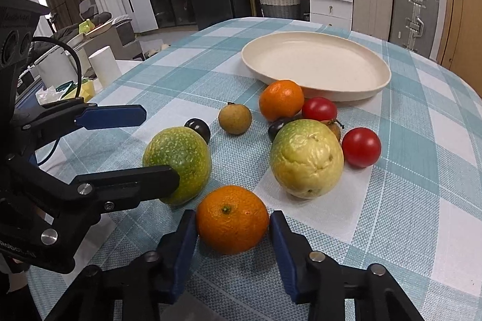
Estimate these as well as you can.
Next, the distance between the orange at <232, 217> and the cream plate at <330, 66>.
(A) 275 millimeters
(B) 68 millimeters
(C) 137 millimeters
A

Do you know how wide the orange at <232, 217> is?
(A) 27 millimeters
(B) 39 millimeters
B

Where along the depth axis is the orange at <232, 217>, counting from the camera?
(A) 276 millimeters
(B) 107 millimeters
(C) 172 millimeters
B

